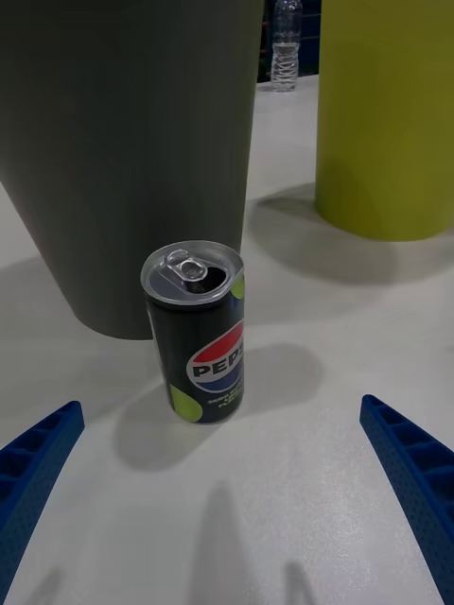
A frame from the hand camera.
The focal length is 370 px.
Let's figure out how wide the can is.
around 4.8 cm

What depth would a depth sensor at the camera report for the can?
around 17.3 cm

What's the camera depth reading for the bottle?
around 79.8 cm

